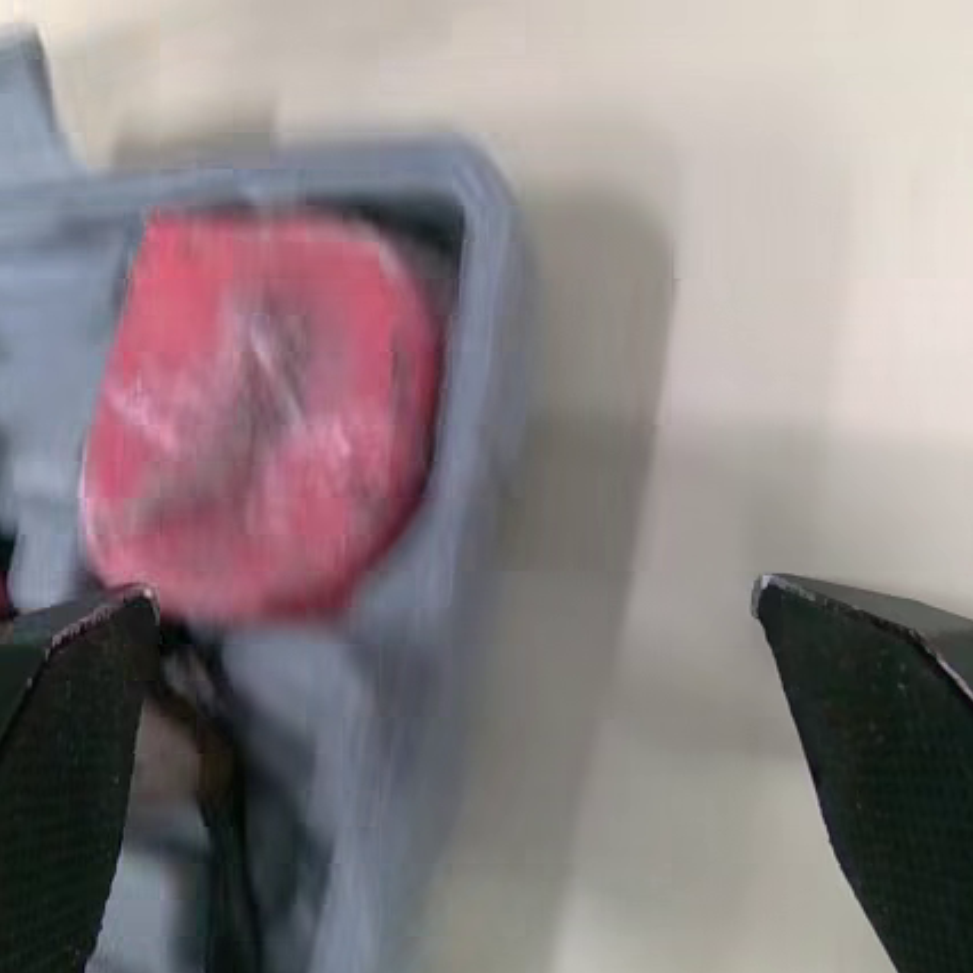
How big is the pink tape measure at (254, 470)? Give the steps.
Actual size ≈ 5.7 cm
Edge pixels: (227, 625), (301, 216)
Apparent size = √((301 - 227)² + (625 - 216)²) = 416 px
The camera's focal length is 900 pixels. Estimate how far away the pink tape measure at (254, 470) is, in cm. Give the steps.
Distance from the camera = focal length · actual size / apparent size = 900 · 5.7 / 416 = 12.3 cm
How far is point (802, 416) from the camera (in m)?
0.103
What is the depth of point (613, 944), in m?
0.103
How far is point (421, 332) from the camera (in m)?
0.111
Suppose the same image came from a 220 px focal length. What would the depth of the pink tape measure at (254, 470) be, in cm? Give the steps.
Distance from the camera = focal length · actual size / apparent size = 220 · 5.7 / 416 = 3.0 cm
